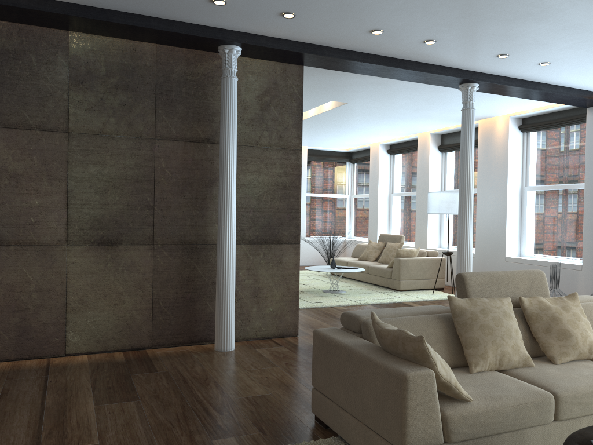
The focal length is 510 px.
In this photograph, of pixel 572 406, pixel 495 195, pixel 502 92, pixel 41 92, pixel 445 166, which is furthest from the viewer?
pixel 445 166

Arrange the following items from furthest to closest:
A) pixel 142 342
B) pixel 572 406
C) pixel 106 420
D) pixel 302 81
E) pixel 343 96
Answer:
pixel 343 96 > pixel 302 81 > pixel 142 342 > pixel 106 420 > pixel 572 406

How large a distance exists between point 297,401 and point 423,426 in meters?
1.36

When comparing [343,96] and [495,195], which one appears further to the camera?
[495,195]

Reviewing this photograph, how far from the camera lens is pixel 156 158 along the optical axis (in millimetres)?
4890

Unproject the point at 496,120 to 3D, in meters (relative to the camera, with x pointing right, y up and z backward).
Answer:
(3.41, 1.75, -8.78)

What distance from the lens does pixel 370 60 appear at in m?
5.33

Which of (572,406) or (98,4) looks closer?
(572,406)

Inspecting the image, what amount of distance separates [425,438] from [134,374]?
257 centimetres

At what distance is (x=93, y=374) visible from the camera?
13.6ft

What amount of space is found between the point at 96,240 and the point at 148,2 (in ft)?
6.91

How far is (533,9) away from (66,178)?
4.18 metres

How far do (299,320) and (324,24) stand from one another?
3.48 m

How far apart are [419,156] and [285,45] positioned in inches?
250

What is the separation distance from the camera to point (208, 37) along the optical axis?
4638 mm

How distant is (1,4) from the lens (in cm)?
398

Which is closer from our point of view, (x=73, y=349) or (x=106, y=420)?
(x=106, y=420)

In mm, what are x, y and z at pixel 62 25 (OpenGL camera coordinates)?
(-2002, 1685, -4388)

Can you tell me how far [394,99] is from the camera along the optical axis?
7.40 m

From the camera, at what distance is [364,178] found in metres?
13.4

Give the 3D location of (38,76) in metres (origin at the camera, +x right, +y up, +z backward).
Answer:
(-2.24, 1.27, -4.47)

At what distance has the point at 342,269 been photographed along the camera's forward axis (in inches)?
340

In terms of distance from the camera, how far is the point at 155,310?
194 inches
